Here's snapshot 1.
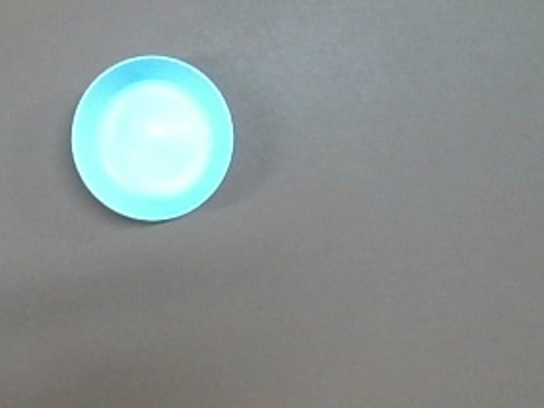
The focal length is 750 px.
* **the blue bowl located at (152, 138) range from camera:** 0.60 m
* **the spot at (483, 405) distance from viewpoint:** 0.64 m
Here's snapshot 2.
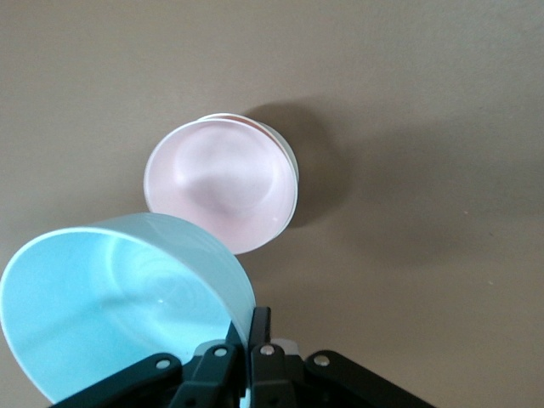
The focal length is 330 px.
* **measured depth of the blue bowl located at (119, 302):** 0.19 m
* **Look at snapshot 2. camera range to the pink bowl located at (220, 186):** 0.31 m
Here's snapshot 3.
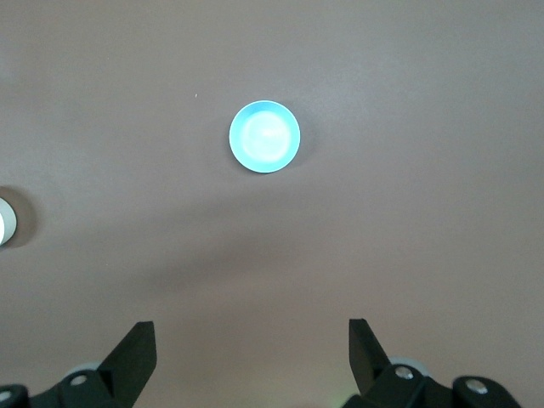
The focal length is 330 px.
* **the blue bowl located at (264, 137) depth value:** 0.59 m
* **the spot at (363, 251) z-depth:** 0.63 m
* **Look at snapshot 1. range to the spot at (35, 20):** 0.59 m
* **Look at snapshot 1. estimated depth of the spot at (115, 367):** 0.61 m
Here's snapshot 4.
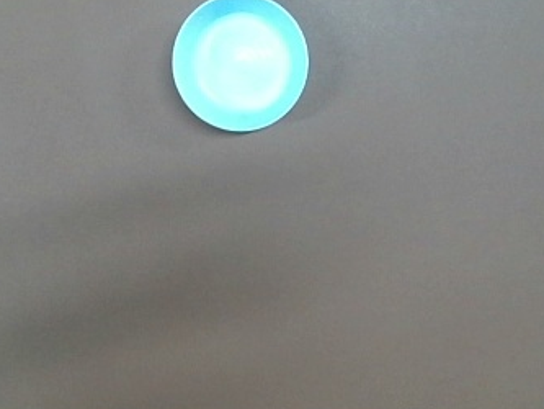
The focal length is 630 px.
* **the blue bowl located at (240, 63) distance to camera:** 0.59 m
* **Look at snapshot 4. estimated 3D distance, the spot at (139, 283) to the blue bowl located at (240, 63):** 0.24 m
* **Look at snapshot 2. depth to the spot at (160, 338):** 0.19 m
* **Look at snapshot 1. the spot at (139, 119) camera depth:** 0.60 m
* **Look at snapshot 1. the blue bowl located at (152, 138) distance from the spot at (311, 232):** 0.15 m
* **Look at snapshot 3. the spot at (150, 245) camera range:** 0.64 m
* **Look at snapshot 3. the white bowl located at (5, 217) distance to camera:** 0.61 m
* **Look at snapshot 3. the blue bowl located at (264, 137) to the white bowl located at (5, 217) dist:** 0.51 m
